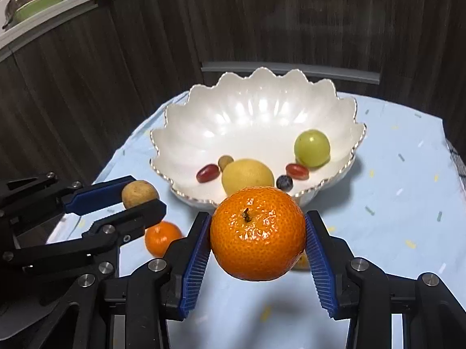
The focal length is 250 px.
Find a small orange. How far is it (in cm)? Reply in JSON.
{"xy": [258, 224], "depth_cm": 10.0}
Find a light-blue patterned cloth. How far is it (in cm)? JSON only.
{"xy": [252, 339], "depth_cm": 18.2}
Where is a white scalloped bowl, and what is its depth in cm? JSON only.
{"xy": [256, 115], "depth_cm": 42.2}
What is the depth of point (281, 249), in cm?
9.7
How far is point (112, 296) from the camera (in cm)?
6.3
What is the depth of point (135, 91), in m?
1.00
